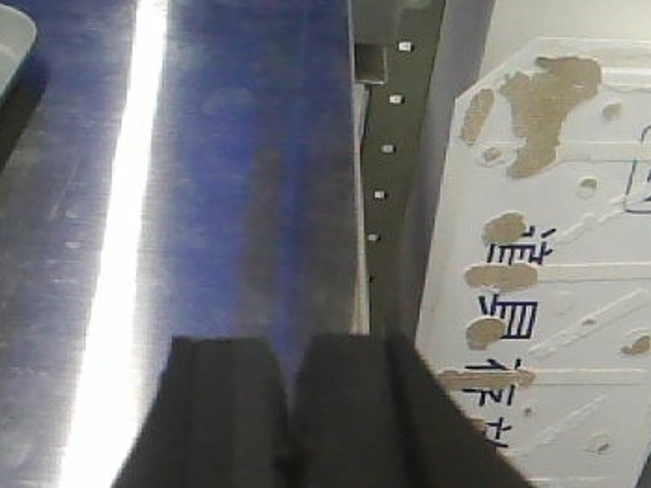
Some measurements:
Estimate how far from the lens the white panel at (607, 257) is. I need it in centimetres.

94.2

Can you tell if the spot at (27, 148) is more than 21 centimeters away from the camera? Answer yes or no.

yes

Say the depth of the spot at (420, 397). I need it in centimetres.

9.8

40 centimeters — is the spot at (633, 153) closer than that to the camera? Answer yes or no.

no

